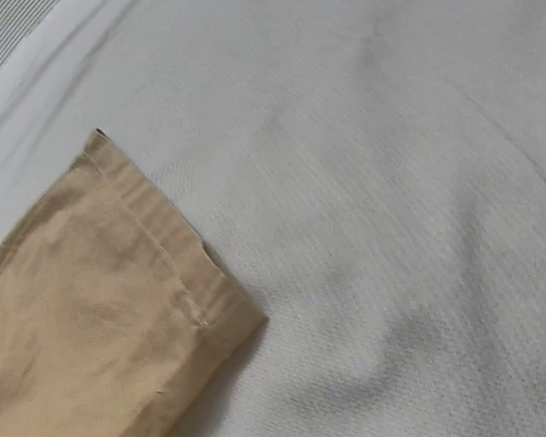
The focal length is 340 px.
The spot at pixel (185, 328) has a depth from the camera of 14 centimeters.
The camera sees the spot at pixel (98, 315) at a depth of 18 centimeters.
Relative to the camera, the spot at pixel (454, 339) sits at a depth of 11 centimeters.
